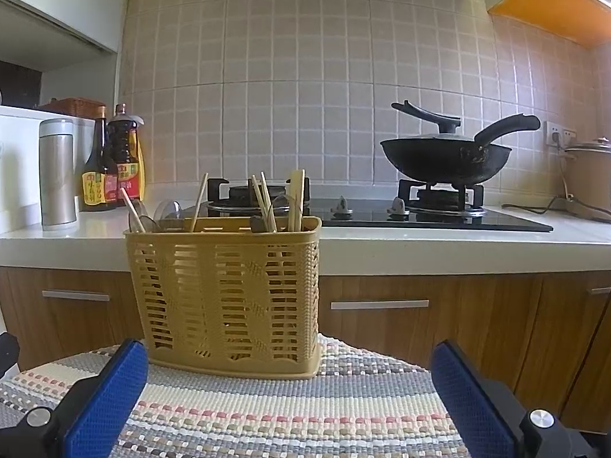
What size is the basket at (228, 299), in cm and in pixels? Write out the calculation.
Physical size ≈ 16.1 cm
Edges: (222, 218), (225, 375)
Size in pixels = sqrt((225 - 222)^2 + (375 - 218)^2) = 157 px
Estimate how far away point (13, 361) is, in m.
0.14
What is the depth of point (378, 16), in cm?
89.3
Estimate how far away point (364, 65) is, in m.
0.93
